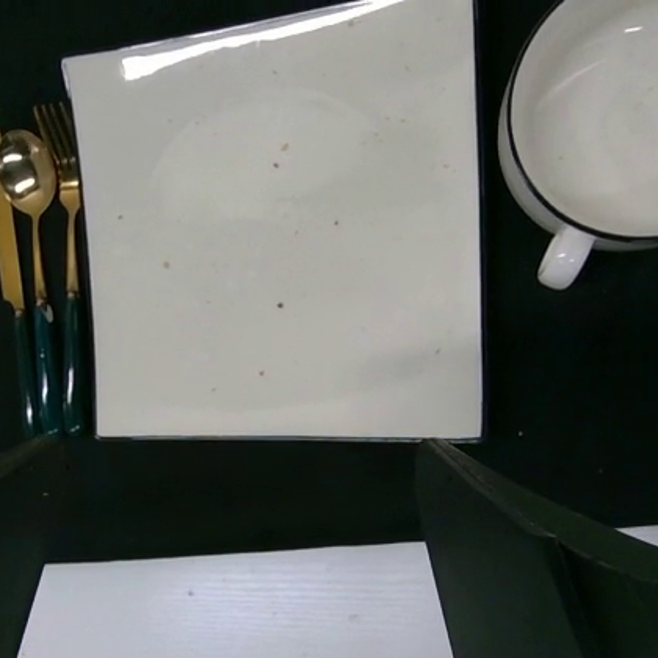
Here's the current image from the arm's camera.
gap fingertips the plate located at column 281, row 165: 21.0 cm
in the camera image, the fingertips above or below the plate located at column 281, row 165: below
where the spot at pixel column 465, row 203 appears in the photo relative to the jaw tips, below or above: above
